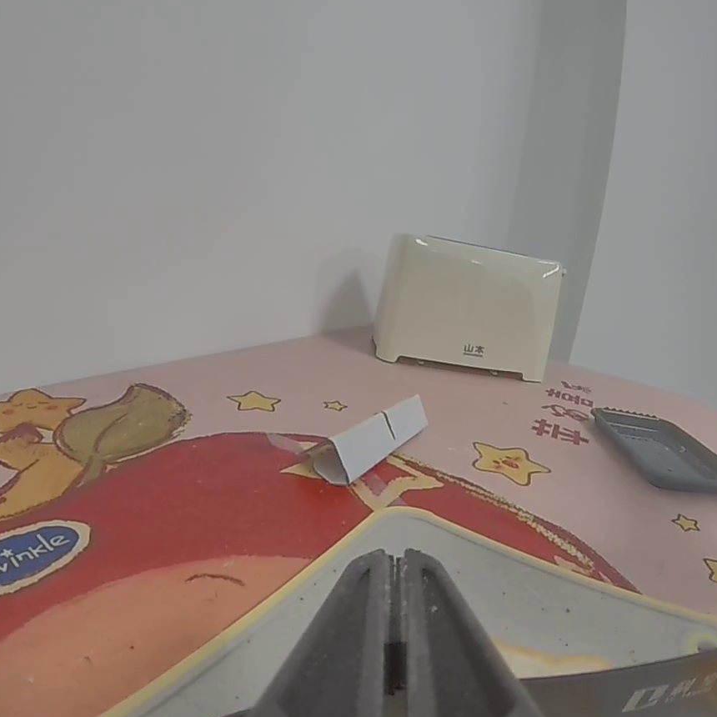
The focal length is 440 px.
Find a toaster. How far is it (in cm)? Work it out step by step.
Position in the image: (466, 307)
Edges: (381, 294), (555, 324)
Size in the image = √((555 - 381)² + (324 - 294)²) = 177 px
True size ≈ 23.3 cm
Depth = focal length × true size / size in the image = 440 × 23.3 / 177 = 57.9 cm
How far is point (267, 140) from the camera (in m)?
0.431
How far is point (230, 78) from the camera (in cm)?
36.6
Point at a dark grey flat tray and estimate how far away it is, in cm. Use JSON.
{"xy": [668, 451], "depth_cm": 37.9}
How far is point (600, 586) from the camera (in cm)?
18.6
